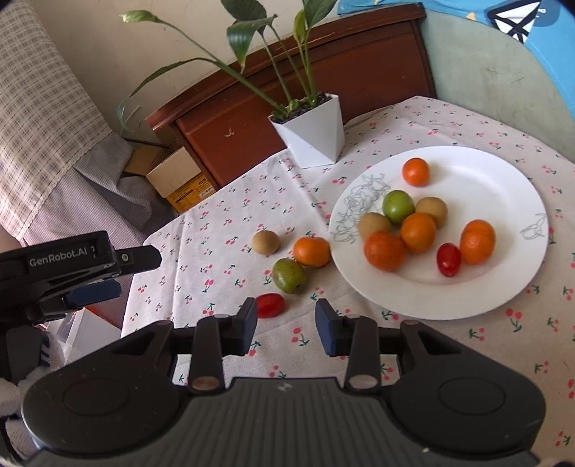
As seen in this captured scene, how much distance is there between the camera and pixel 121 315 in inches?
21.70

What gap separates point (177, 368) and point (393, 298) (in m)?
0.20

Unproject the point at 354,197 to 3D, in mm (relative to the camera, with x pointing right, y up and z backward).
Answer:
(72, 45, -265)

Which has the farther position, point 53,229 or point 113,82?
point 113,82

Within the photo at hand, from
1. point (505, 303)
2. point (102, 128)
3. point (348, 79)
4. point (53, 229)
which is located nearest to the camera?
point (505, 303)

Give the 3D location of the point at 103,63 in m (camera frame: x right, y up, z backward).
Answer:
(-0.542, 0.536, -0.528)

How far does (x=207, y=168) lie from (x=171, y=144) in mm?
402

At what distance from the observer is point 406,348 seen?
71mm

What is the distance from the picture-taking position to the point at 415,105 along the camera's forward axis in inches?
14.60

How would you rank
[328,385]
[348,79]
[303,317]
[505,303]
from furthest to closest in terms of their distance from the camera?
[348,79] → [303,317] → [505,303] → [328,385]

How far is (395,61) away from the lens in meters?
0.35

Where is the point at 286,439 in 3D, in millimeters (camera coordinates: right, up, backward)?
(0, -37, -40)

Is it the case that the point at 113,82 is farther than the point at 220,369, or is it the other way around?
the point at 113,82

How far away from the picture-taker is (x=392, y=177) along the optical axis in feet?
0.87

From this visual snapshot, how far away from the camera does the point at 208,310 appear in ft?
0.86

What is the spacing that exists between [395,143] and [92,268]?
0.36 m

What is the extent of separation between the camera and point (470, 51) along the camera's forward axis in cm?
25.2

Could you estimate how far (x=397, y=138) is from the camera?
0.33m

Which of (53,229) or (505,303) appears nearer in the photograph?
(505,303)

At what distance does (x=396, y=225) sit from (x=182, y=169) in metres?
0.47

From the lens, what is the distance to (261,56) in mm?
308

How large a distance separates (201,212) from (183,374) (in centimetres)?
27.0

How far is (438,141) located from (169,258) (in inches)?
15.79
